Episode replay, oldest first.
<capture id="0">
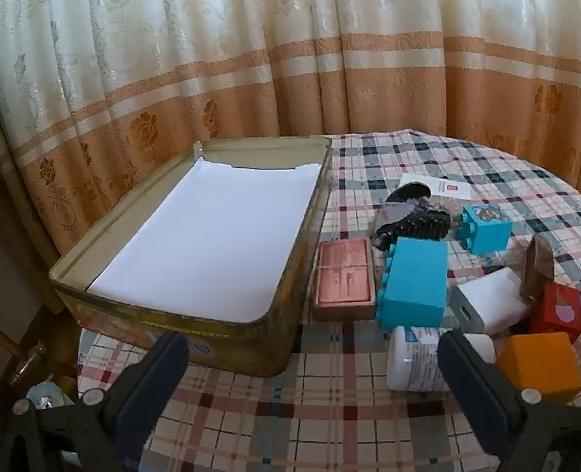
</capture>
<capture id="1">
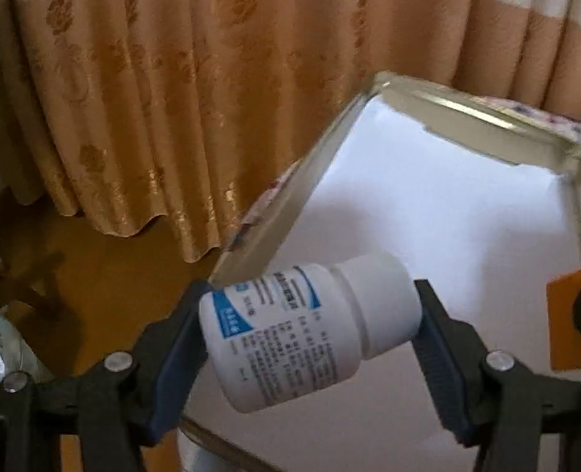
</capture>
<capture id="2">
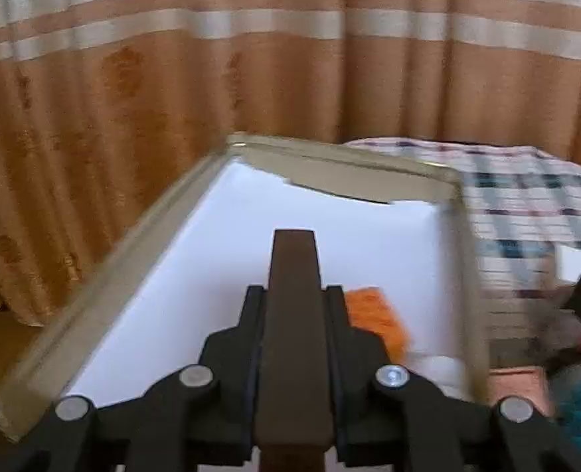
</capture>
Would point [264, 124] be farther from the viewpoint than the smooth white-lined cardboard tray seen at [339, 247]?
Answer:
Yes.
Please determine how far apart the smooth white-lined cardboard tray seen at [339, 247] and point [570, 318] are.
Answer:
Roughly 16.8 centimeters.
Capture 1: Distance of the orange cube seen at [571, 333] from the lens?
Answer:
The orange cube seen at [571, 333] sits about 11.0 centimeters away.
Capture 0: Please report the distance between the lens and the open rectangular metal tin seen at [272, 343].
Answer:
Close to 15.4 centimeters.
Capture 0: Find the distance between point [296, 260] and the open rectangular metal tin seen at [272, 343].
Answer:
About 5.3 centimeters, straight-line.
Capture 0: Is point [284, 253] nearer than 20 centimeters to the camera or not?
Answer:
No.
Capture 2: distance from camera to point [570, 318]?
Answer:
Looks like 19.7 centimeters.
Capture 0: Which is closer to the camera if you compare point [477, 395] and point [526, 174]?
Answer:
Point [477, 395] is in front.
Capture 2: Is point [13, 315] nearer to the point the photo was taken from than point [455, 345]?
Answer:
No.
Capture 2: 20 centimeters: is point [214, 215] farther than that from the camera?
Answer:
Yes.
